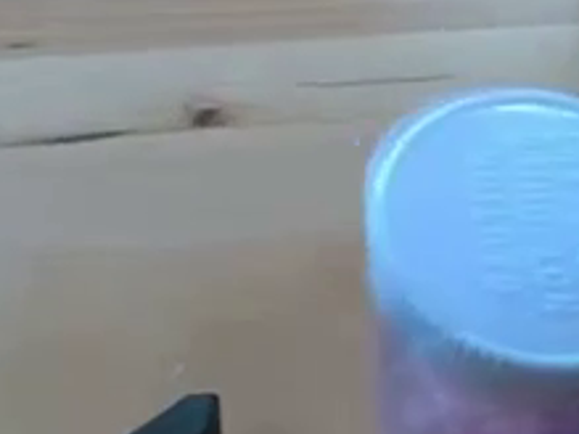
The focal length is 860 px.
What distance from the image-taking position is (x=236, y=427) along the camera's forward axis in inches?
4.99

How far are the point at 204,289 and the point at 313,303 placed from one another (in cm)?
1.8

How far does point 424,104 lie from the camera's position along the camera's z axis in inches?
6.30

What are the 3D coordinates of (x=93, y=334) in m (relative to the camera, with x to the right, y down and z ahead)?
(-0.031, 0.019, 0.137)

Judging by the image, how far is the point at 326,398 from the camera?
12.8 cm

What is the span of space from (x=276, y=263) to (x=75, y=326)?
3.4cm

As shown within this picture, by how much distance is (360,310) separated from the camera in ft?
0.45

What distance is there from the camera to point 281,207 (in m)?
0.15

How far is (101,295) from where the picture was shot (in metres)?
0.14

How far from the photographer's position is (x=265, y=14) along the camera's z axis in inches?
6.90

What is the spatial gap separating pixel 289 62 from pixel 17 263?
63 mm

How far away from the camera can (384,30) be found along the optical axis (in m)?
0.17

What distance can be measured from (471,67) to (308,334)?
0.06 m

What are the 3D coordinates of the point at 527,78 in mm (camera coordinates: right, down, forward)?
(45, -26, 162)

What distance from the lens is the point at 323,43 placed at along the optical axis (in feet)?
0.56

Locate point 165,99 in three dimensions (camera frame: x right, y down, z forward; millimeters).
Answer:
(-23, -22, 164)
